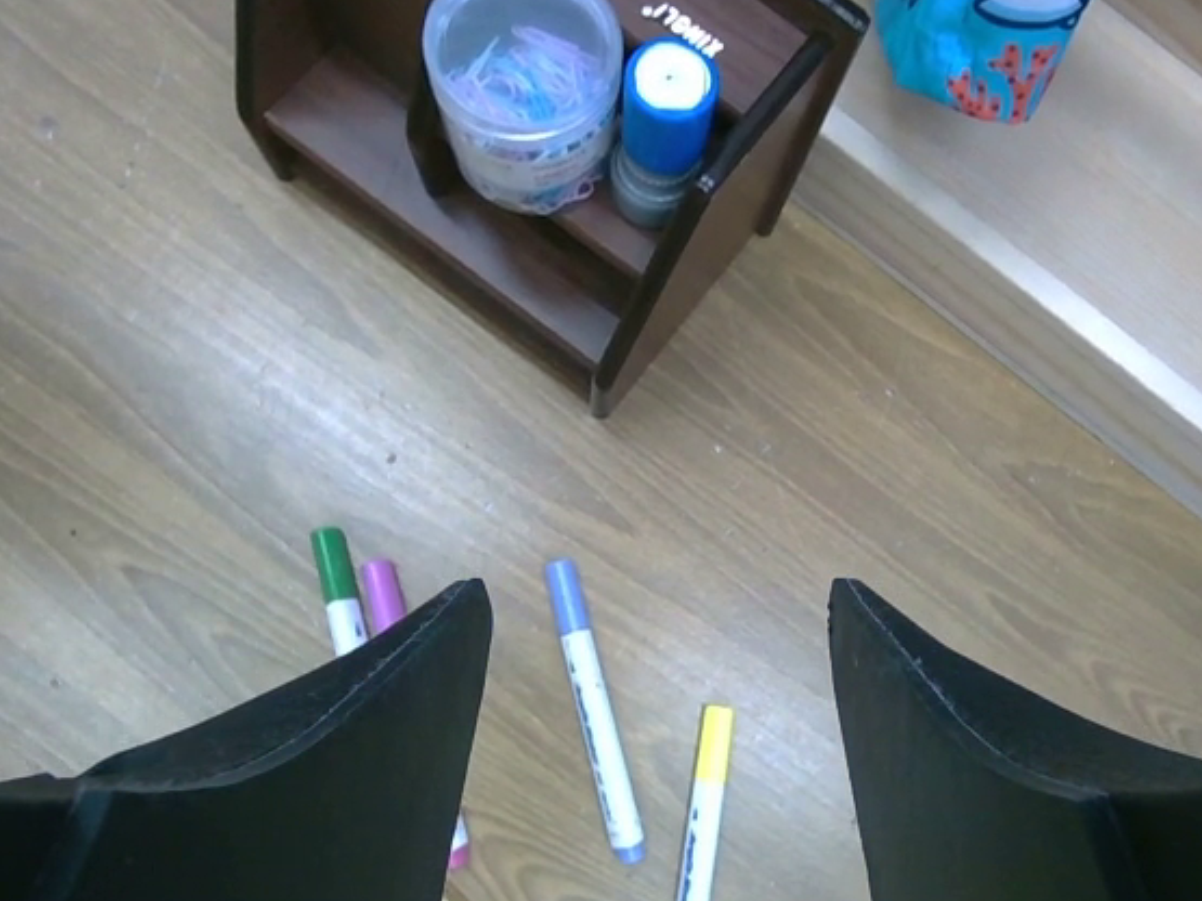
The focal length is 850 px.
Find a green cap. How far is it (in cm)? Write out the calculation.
Pixel: (330, 546)
Endpoints: (325, 527), (342, 599)
Apparent span = √((342 - 325)² + (599 - 527)²) = 74 px
Physical span ≈ 3.0 cm
Distance = focal length · physical span / apparent span = 850 · 3.0 / 74 = 34.5 cm
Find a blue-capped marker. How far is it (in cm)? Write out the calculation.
Pixel: (562, 575)
Endpoints: (557, 562), (632, 863)
Apparent span = √((632 - 557)² + (863 - 562)²) = 310 px
Physical span ≈ 12.2 cm
Distance = focal length · physical span / apparent span = 850 · 12.2 / 310 = 33.5 cm
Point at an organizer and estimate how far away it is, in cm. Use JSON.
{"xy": [334, 98], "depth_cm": 34.0}
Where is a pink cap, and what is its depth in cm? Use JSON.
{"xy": [377, 575], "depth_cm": 34.0}
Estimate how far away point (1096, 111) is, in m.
0.450
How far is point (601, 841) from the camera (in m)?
0.341
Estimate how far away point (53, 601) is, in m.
0.328
